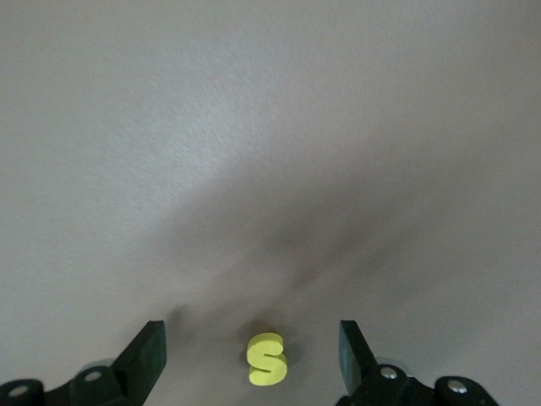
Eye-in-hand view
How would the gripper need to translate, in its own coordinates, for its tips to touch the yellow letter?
8 mm right, 15 mm down and 2 mm back
